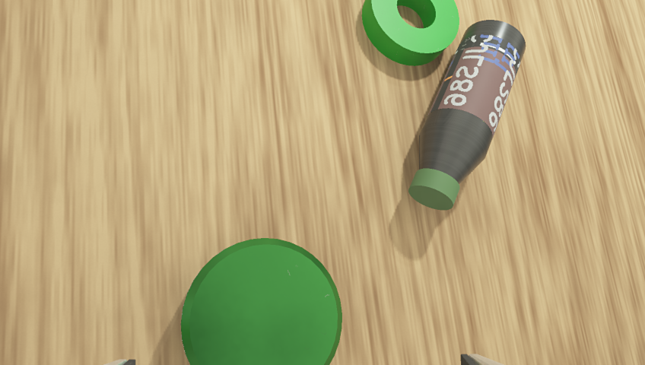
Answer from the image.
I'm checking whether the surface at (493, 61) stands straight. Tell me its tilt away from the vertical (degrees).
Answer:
79
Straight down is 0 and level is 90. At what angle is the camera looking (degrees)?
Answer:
22
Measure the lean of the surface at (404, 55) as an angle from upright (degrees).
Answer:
0
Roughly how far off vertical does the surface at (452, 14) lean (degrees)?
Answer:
90
